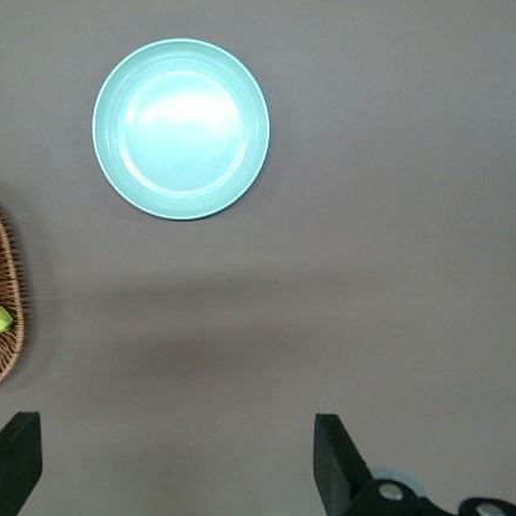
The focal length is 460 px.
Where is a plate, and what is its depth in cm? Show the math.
Position in the image: (179, 111)
Endpoints: (181, 38), (181, 219)
Apparent size = 219 - 38 = 181 px
Real size: about 20.0 cm
Depth = focal length * real size / apparent size = 460 * 20.0 / 181 = 50.8 cm
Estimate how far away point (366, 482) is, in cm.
11.2
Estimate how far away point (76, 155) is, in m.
0.544
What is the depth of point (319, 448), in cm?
13.9
